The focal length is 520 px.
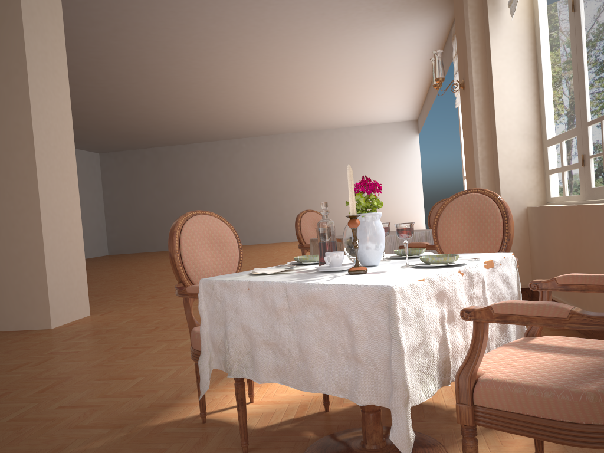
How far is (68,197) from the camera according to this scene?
5.36 meters

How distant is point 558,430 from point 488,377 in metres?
0.19

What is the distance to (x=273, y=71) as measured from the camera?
11.1 meters

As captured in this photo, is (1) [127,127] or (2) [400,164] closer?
(1) [127,127]

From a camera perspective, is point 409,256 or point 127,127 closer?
point 409,256

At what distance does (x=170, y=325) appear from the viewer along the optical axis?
4.64 meters

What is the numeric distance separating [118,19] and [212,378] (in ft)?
21.8

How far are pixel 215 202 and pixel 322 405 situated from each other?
58.7ft

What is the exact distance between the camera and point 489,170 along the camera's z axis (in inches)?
177

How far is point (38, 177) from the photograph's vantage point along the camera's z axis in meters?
4.90

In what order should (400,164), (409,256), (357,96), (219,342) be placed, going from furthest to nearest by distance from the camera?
(400,164)
(357,96)
(409,256)
(219,342)

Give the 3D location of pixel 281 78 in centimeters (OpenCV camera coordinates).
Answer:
(-47, -345, 1172)

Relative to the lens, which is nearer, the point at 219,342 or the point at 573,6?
the point at 219,342

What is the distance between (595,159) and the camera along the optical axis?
3.24m

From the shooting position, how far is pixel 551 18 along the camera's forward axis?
384cm

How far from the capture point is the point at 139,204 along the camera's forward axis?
66.6ft

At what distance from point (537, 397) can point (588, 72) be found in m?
2.76

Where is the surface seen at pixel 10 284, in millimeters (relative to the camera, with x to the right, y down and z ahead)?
(-2779, 487, 4984)

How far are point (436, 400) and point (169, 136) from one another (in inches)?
667

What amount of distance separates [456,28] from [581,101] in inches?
77.9

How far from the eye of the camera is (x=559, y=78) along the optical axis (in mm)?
3761

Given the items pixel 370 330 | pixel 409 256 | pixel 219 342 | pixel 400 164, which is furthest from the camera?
pixel 400 164

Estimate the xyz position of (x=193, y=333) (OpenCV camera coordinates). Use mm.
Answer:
(-444, 411, 2133)
